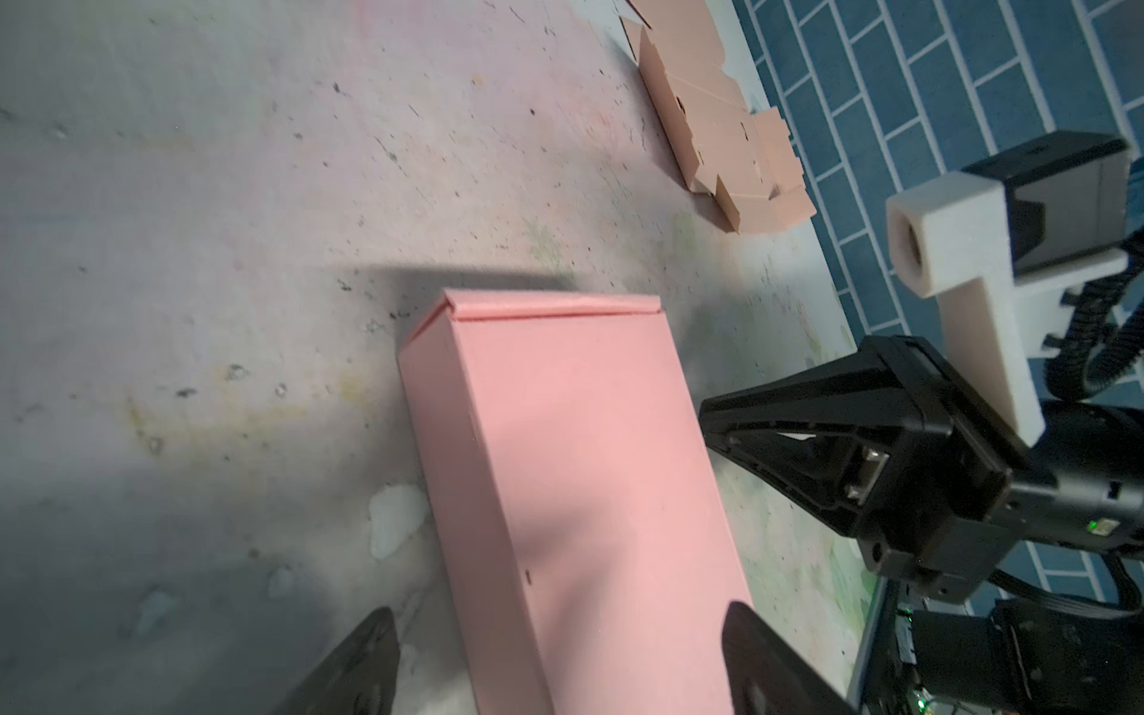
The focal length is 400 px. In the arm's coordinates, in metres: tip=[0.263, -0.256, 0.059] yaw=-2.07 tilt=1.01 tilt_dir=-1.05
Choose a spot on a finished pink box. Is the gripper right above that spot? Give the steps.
Finished pink box: at (597, 579)
Where the gripper would land: (530, 618)
Error right in the image: about 0.022 m
Error up in the image: about 0.007 m
Image right, in the arm's axes = (cos(yaw), sin(yaw)) = (cos(-2.07), sin(-2.07)) = (-0.479, -0.878)
Image up, in the arm's axes = (-sin(yaw), cos(yaw)) = (0.878, -0.479)
Move = error right * image right + error up * image up = 0.022 * (-0.479, -0.878) + 0.007 * (0.878, -0.479) = (-0.004, -0.023) m
New position = tip + move = (0.263, -0.256) + (-0.004, -0.023) = (0.259, -0.279) m
Distance to move = sqrt((-0.004)^2 + (-0.023)^2) = 0.023 m
Lined up (within 0.02 m)? 0.023 >= 0.02, so no
